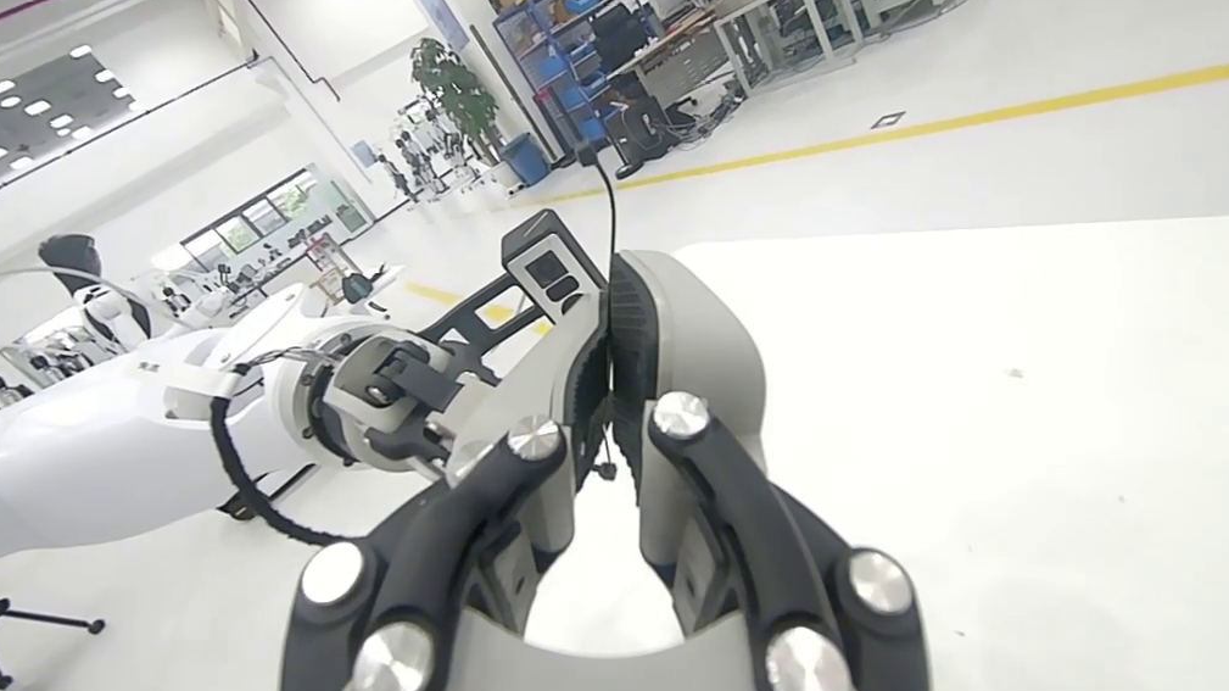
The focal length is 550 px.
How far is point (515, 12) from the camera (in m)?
4.418
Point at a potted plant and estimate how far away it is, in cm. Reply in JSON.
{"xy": [447, 84], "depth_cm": 528.6}
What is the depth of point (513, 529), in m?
0.079
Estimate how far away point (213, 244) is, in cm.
587.9
